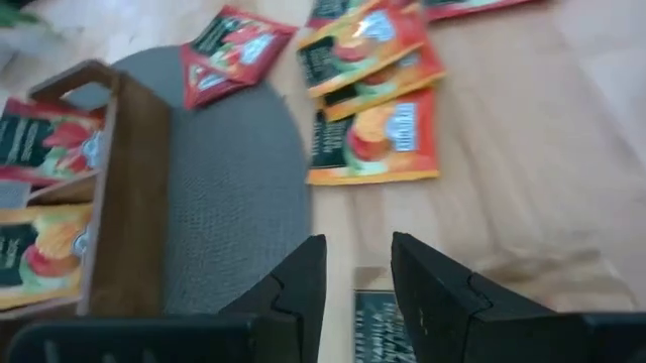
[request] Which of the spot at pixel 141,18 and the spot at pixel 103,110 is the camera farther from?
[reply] the spot at pixel 141,18
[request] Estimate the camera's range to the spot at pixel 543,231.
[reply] 15.3 cm
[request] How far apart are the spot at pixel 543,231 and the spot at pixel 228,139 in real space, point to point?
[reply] 20.5 cm
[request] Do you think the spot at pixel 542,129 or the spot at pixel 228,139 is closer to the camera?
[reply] the spot at pixel 542,129
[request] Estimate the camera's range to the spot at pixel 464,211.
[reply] 16.8 cm
